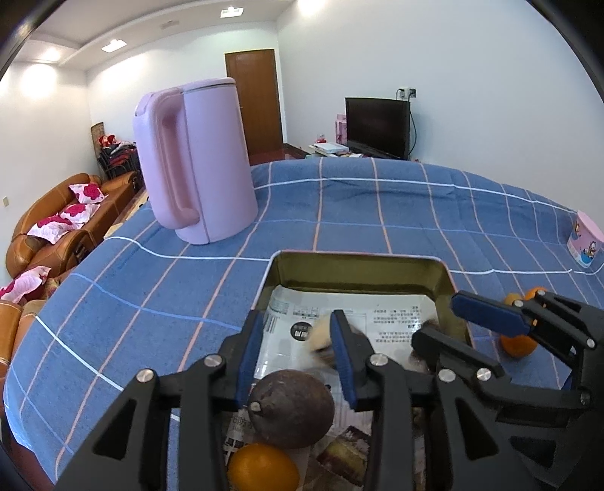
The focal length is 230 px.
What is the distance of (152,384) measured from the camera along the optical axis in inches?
2.34

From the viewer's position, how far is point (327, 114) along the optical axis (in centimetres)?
236.7

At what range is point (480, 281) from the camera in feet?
0.651

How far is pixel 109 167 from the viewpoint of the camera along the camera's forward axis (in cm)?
246.6

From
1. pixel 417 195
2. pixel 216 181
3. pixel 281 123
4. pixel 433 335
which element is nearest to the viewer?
pixel 433 335

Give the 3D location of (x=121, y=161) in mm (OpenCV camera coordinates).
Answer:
(-2619, -1451, 2514)

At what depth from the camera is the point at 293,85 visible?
2.899m

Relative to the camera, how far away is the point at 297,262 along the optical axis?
0.201m

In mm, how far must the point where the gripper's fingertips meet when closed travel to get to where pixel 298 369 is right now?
51

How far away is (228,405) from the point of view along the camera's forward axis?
0.214ft

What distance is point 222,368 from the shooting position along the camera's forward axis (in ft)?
0.242

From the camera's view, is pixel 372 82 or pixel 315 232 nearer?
pixel 315 232

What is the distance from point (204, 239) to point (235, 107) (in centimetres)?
18.1

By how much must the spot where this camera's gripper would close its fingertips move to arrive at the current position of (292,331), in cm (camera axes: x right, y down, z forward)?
(-0.2, 2.4, 5.0)

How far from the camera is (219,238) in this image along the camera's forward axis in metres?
0.301

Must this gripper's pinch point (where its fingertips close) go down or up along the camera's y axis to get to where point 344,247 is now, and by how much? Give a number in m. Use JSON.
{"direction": "up", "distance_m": 0.047}

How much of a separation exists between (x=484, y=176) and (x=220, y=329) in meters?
1.452

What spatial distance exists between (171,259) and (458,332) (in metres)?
0.317

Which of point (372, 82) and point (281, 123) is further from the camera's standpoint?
point (281, 123)

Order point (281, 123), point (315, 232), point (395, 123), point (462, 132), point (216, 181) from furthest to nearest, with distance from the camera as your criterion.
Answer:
point (281, 123) > point (395, 123) > point (462, 132) > point (315, 232) > point (216, 181)

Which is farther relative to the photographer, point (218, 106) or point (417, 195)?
point (417, 195)

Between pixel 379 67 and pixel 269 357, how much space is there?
2.112 metres

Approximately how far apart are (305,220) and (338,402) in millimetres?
243

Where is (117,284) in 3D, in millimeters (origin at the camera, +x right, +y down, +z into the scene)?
(-221, 33, 222)

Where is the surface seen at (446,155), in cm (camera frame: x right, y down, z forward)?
(96.7, -66.1, 113.9)

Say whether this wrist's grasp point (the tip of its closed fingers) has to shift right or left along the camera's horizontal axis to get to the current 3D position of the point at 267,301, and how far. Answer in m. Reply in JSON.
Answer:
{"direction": "left", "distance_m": 0.023}

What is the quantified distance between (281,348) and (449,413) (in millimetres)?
136
